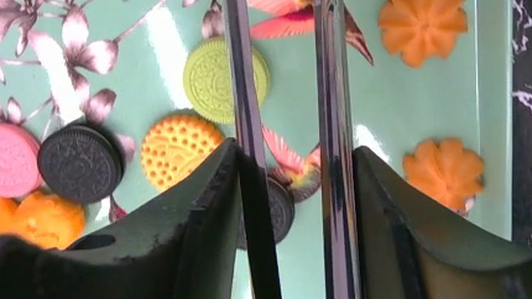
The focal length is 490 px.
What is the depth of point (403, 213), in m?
0.090
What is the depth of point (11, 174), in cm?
27.4
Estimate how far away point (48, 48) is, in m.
0.256
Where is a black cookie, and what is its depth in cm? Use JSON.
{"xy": [79, 163], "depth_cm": 26.0}
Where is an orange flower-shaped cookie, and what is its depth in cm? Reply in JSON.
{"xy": [423, 17], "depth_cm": 22.5}
